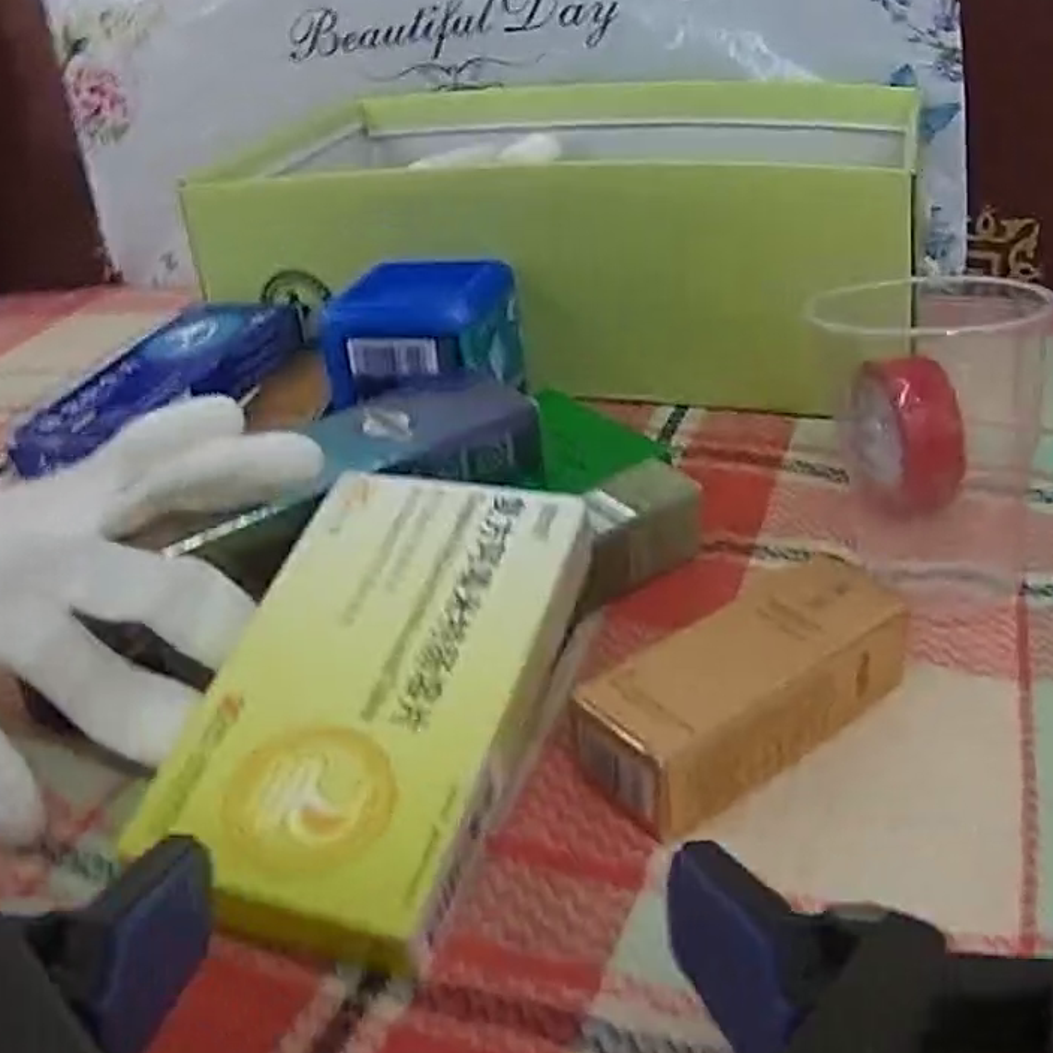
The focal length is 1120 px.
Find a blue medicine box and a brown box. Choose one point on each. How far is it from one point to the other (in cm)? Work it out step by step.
Blue medicine box: pixel (403, 323), depth ≈ 35.0 cm
Brown box: pixel (694, 723), depth ≈ 22.2 cm
Offset across the image ≈ 12.8 cm
Depth offset = 35.0 − 22.2 = 12.8 cm
Distance = √(offset across the image² + depth offset²) = √(12.8² + 12.8²) = 18.1 cm
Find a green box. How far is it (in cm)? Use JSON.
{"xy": [694, 216], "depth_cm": 34.3}
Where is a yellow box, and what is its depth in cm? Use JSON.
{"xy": [344, 763], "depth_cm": 22.1}
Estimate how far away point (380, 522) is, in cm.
27.0
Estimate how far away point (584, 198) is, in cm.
35.4
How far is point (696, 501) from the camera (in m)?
0.30
